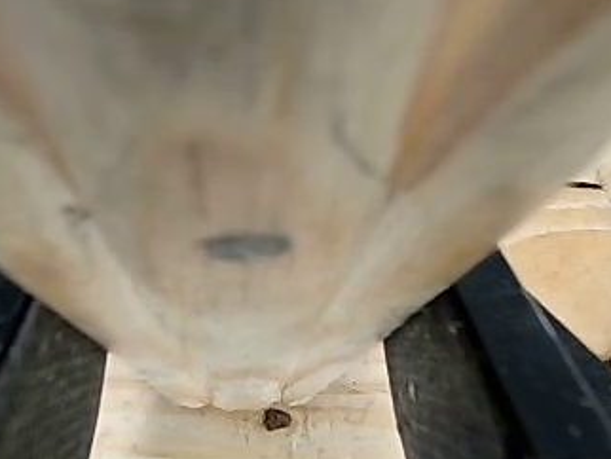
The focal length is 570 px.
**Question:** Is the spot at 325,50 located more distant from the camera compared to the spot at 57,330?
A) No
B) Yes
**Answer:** A

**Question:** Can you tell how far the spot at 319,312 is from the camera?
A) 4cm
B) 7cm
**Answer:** B

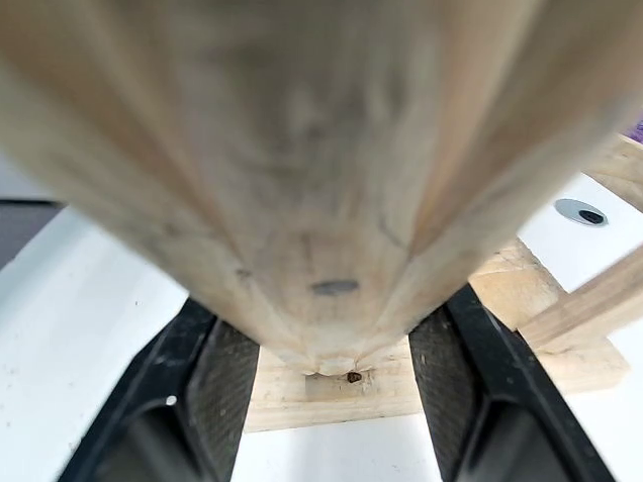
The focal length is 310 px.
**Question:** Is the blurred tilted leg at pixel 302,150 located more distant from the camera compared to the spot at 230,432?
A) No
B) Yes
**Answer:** A

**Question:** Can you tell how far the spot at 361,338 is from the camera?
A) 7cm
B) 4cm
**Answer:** A

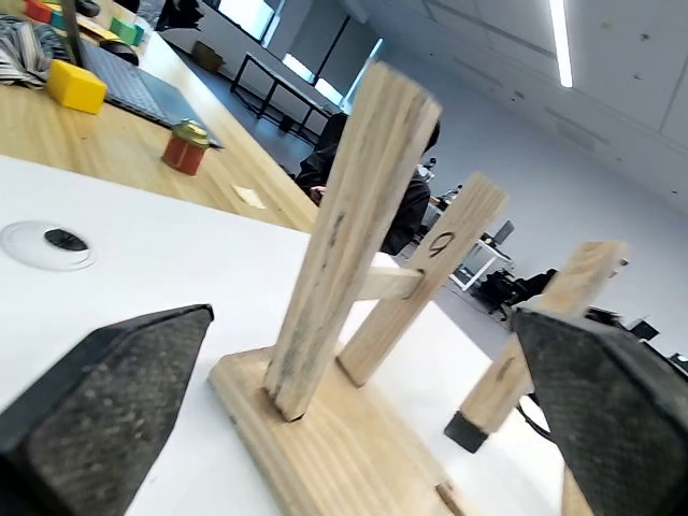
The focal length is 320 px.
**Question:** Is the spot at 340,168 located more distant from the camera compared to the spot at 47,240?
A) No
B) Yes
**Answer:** A

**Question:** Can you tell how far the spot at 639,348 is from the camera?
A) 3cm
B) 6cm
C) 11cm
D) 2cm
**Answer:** B

